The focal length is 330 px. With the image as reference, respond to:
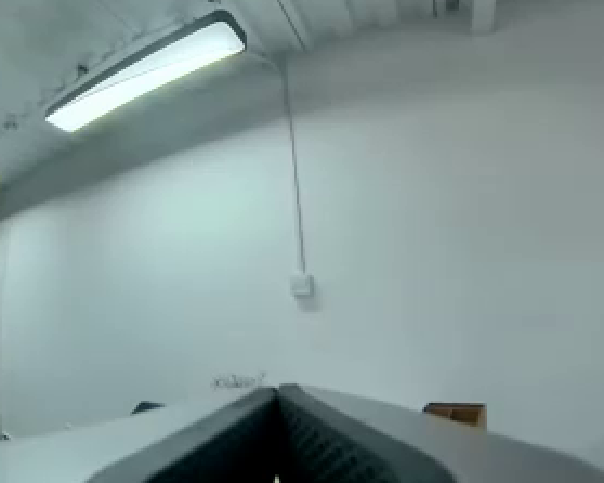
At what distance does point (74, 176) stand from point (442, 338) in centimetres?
291.5

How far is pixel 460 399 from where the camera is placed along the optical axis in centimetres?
115.4

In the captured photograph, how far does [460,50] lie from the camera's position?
1415 millimetres

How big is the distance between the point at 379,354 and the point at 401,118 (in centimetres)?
106.4

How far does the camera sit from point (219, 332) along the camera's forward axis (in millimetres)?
1576

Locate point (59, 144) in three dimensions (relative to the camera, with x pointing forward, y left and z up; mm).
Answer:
(2420, 2194, 876)

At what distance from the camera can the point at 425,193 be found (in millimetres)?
1361

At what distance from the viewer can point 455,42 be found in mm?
1431

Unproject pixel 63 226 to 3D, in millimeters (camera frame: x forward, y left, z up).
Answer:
(2301, 1974, 109)

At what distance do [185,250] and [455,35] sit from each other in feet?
6.108

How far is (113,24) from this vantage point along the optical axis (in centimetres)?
133.4

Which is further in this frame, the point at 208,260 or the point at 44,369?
the point at 44,369

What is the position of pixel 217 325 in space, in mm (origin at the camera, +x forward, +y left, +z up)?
(1591, 422, -432)

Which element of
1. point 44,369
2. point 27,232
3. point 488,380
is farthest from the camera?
point 27,232

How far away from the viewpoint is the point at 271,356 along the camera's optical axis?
146.0 centimetres

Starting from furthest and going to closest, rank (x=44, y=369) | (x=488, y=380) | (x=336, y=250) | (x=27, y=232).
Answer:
(x=27, y=232) → (x=44, y=369) → (x=336, y=250) → (x=488, y=380)

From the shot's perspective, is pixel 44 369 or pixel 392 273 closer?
pixel 392 273

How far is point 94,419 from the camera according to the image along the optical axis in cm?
178.2

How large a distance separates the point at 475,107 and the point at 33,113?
9.550 ft

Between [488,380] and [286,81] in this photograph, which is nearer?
[488,380]

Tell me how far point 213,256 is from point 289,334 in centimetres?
58.2

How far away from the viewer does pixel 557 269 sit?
3.655 ft

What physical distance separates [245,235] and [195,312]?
49.7cm
